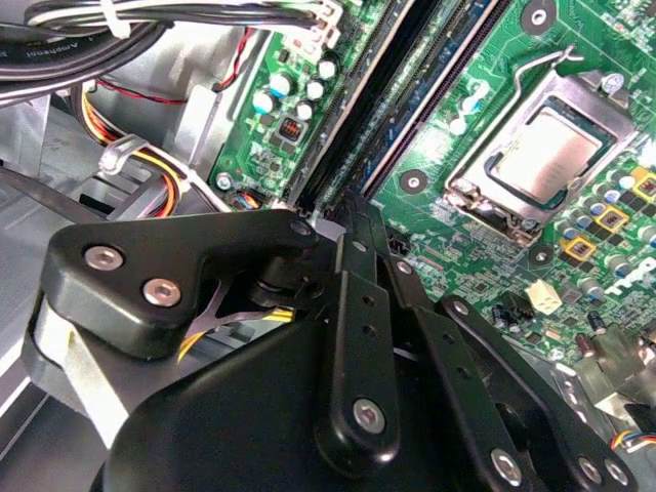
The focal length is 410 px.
<question>What depth would a depth sensor at the camera report for the motherboard @ (492,62) (m)? No need to be exact.</question>
<answer>0.15</answer>
<question>checking depth order, pixel (597,130) or pixel (207,467) nearer the camera?</question>
<answer>pixel (207,467)</answer>
<question>What depth does the camera see pixel (149,370) at (m)? No need to be exact.</question>
<answer>0.07</answer>
